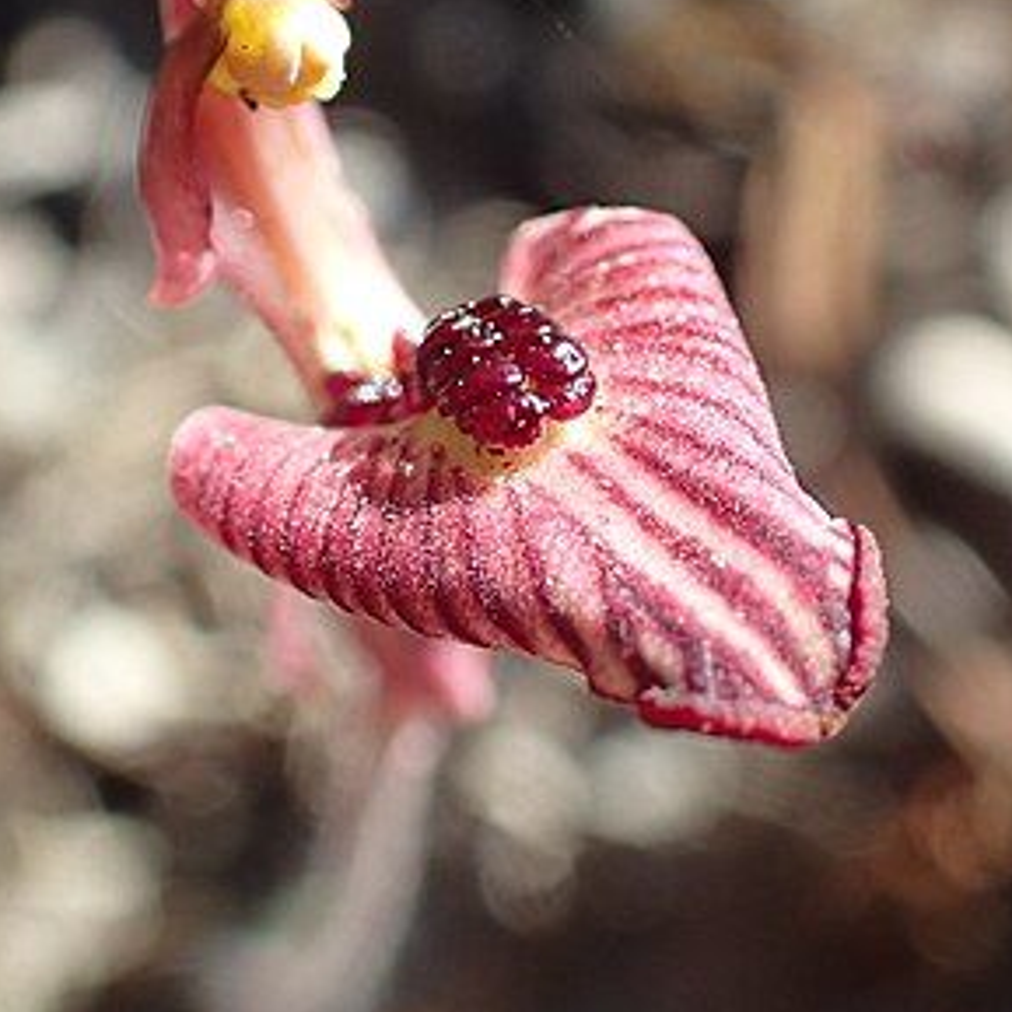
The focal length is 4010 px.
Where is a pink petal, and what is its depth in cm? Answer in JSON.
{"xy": [590, 513], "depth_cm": 6.4}
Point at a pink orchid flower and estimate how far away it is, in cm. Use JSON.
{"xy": [488, 404], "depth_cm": 6.6}
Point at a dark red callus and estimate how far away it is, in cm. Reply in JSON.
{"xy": [502, 372], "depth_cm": 6.6}
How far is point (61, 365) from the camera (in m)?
0.100
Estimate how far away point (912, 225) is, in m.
0.107
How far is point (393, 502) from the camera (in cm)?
6.5
